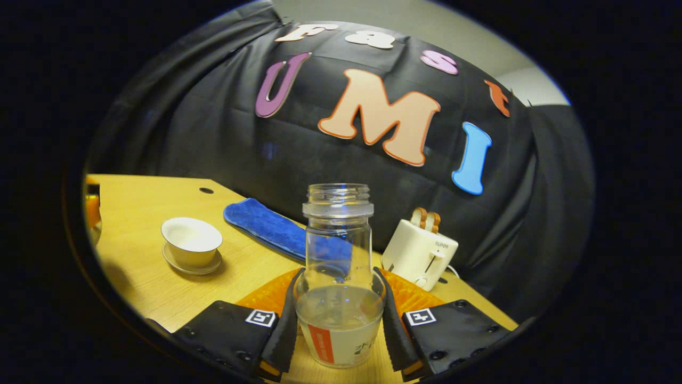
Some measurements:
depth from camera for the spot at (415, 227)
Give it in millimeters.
375
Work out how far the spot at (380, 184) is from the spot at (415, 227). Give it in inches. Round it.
8
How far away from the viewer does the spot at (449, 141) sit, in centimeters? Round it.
49
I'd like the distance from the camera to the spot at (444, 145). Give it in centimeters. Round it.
50
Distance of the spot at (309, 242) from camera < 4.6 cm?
nope
